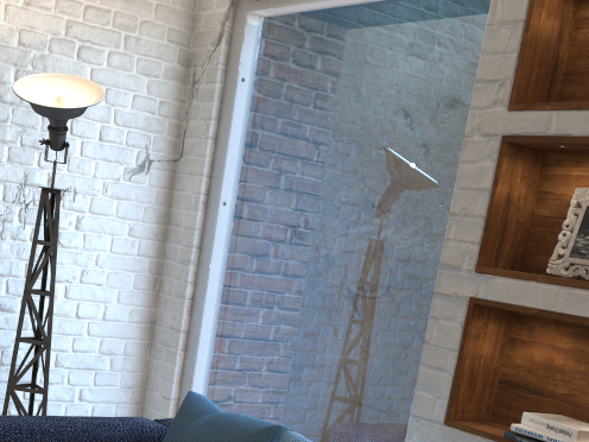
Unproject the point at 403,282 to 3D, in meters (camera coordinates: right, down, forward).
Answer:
(0.37, 0.21, 3.61)

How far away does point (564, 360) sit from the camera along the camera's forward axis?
2.95 meters

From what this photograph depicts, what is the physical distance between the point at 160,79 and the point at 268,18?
1.72ft

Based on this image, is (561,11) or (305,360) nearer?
(561,11)

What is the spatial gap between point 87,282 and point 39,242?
57 cm

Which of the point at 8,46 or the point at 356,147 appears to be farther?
the point at 8,46

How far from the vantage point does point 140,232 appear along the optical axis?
180 inches

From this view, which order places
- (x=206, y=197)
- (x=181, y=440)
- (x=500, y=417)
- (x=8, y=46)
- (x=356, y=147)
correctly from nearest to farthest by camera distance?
(x=500, y=417) → (x=181, y=440) → (x=356, y=147) → (x=8, y=46) → (x=206, y=197)

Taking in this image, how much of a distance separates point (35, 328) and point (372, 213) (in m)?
1.35

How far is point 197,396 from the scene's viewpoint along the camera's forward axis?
3.49 meters

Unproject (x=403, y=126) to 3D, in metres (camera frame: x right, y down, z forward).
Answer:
(0.36, -0.31, 3.73)

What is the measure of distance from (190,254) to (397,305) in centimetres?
118

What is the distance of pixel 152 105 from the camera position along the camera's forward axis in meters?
4.57

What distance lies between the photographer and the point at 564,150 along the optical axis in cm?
301

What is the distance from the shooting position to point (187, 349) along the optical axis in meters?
4.47

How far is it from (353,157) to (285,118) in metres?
0.45

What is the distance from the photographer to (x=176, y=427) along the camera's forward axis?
11.1 feet

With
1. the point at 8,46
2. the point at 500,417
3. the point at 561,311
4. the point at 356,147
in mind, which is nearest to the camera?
the point at 561,311

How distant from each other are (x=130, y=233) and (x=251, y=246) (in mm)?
585

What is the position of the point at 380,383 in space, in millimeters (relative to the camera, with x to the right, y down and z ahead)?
(303, 558, 3621)

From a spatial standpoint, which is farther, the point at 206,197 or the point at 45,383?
the point at 206,197

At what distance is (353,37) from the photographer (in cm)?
400

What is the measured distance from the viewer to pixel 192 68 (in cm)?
464
